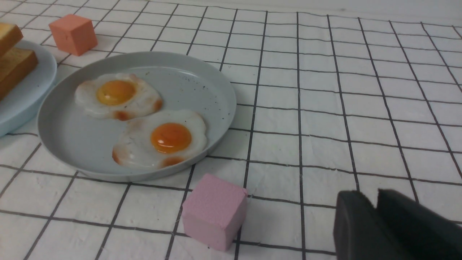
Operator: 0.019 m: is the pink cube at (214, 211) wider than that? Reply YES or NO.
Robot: YES
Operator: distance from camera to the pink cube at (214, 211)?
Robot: About 219 mm from the camera.
